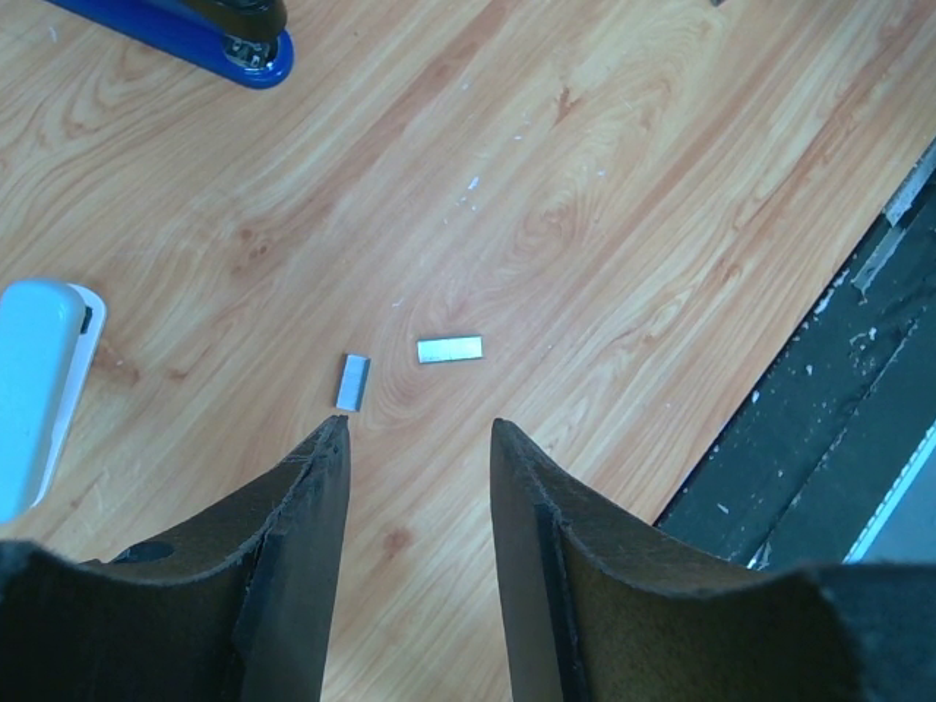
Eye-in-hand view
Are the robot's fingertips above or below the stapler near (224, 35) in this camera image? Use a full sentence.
In the camera image, the robot's fingertips are below the stapler near (224, 35).

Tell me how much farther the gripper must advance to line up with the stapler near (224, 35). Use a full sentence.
The forward offset of the stapler near (224, 35) from the gripper's fingertips along the gripper's axis is 22.6 centimeters.

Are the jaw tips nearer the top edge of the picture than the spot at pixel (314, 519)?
Yes.

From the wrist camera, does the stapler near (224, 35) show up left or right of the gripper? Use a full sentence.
Relative to the gripper, the stapler near (224, 35) is on the left.

